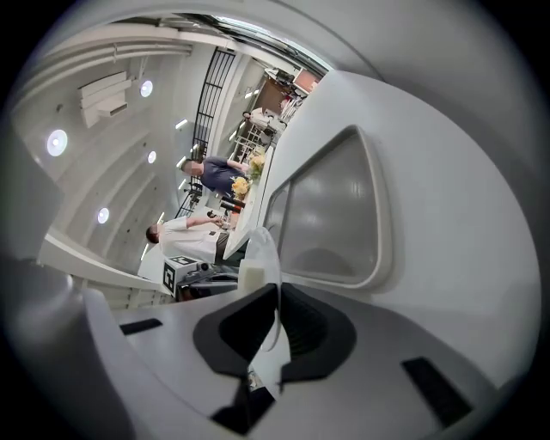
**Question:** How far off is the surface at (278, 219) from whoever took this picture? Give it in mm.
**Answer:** 325 mm

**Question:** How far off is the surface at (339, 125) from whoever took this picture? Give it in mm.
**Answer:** 238 mm

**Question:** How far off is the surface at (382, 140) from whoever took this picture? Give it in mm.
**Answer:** 127 mm

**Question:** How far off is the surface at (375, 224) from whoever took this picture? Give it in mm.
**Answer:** 113 mm

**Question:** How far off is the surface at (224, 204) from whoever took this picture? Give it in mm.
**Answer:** 984 mm

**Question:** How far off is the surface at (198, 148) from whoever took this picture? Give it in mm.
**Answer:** 4706 mm

